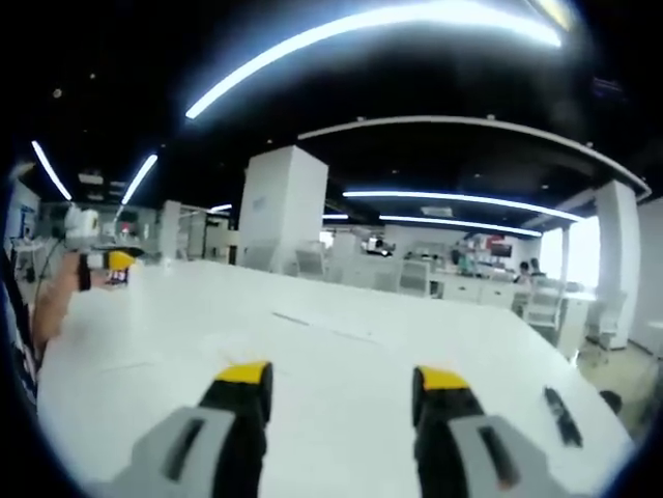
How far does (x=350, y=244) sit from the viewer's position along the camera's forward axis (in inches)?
106.70

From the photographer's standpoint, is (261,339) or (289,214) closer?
(261,339)

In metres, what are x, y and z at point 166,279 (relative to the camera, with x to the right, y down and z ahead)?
(-0.695, 0.064, 0.676)

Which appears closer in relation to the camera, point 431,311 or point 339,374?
point 339,374

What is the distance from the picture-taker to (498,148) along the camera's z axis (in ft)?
7.613

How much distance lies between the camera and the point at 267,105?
2059 millimetres

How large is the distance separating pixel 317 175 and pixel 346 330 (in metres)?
3.462

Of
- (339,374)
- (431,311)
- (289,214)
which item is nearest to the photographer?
(339,374)

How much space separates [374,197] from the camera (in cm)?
454.5

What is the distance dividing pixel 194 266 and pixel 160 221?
15.400ft

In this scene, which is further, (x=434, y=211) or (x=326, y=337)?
(x=434, y=211)

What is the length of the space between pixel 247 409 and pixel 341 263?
1.277m

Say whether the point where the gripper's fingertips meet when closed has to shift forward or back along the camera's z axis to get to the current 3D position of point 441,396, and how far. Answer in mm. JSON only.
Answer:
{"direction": "back", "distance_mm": 57}

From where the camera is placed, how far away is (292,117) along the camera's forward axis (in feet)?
7.683

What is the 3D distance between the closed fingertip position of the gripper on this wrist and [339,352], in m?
0.248

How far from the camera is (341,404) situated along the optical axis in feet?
0.702

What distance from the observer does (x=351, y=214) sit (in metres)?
4.716

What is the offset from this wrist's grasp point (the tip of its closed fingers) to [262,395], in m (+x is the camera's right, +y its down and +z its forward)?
(-0.044, 0.002, -0.050)

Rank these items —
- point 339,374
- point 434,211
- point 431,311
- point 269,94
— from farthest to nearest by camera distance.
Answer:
point 434,211 → point 269,94 → point 431,311 → point 339,374

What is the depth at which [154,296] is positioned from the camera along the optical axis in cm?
46.0

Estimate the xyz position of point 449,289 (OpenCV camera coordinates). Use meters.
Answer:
(1.147, 0.274, 2.050)

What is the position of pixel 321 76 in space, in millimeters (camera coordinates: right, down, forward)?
(-176, -1949, 1639)

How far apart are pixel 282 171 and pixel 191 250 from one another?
11.392ft

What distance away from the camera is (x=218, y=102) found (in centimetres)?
183.0

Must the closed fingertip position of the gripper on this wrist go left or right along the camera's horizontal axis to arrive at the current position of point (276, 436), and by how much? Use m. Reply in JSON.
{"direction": "left", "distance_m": 0.069}

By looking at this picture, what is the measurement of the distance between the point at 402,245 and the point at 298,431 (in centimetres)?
513.1

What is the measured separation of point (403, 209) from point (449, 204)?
3.573 feet
